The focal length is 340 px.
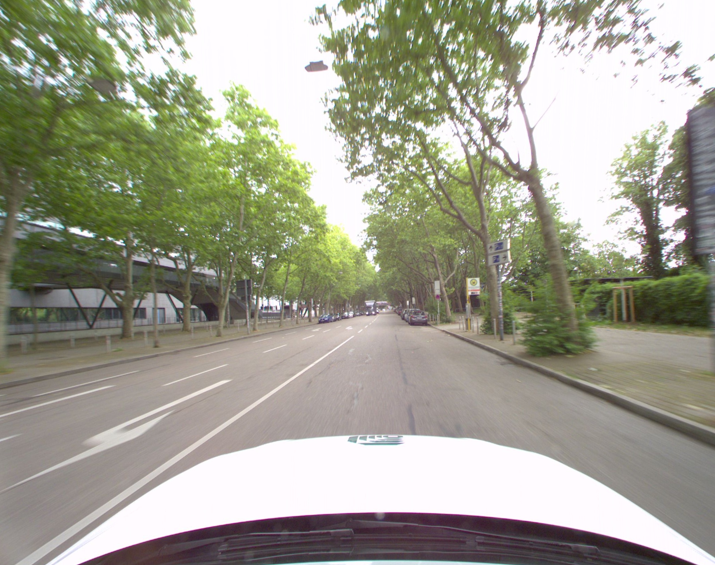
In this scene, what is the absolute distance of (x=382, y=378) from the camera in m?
7.38

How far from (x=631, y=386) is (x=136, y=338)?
33.5m

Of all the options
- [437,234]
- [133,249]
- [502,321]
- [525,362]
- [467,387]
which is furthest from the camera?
[437,234]

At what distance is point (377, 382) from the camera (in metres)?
7.04

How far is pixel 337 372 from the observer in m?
8.41

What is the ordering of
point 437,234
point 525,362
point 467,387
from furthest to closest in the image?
point 437,234 > point 525,362 > point 467,387

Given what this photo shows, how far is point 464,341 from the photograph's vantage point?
16.3 m

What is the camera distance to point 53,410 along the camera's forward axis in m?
6.36

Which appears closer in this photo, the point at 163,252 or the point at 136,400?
the point at 136,400

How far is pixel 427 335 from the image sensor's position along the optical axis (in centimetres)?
2001

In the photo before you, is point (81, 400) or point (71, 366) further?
point (71, 366)

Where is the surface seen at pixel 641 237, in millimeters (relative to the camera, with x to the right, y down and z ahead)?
(14064, -2180, 16319)

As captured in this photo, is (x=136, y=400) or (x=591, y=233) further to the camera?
(x=591, y=233)

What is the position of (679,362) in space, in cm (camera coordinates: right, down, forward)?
(743, 181, 737)

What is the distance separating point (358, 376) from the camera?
7880 millimetres

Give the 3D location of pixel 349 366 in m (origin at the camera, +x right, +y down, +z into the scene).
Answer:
(-0.19, 2.34, 9.44)

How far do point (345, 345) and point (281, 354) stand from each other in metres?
3.46

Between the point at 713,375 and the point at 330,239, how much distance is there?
145 feet

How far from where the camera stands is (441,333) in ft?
70.7

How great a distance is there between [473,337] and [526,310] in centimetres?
637

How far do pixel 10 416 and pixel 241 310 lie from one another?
5748 cm

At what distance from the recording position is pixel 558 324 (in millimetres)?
9575

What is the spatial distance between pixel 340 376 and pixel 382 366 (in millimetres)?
1528
